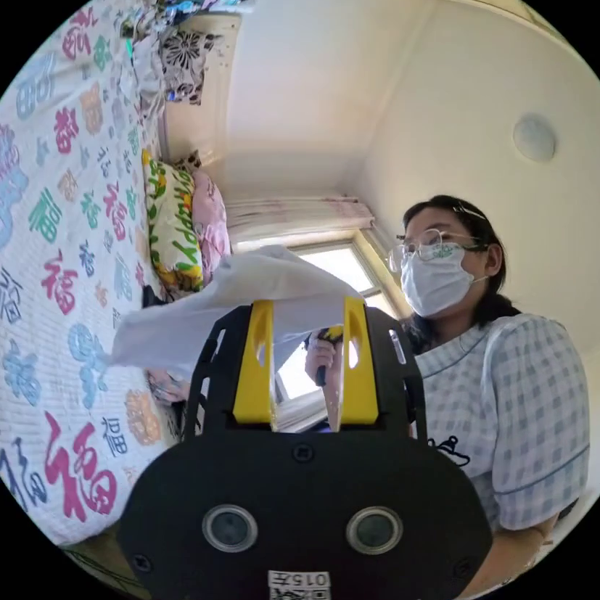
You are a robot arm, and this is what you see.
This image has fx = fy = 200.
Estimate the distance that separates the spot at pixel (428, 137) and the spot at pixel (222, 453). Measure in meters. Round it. 2.58
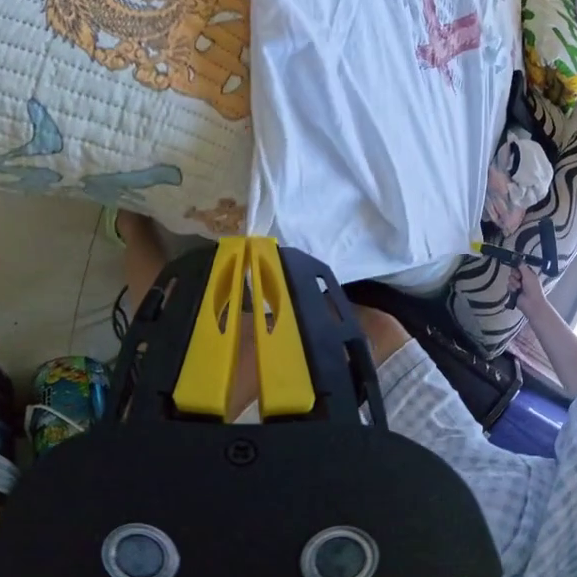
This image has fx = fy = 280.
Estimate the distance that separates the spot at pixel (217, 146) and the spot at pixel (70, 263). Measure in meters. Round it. 0.59
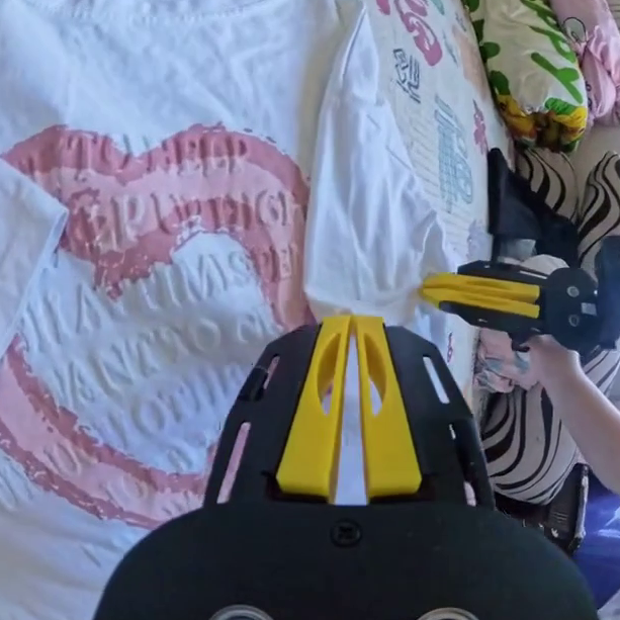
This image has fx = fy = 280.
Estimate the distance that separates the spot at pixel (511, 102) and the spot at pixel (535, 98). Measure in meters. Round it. 0.07
